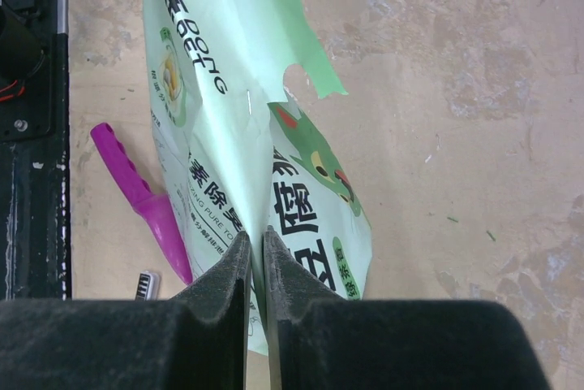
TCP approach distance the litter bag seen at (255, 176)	0.7in.
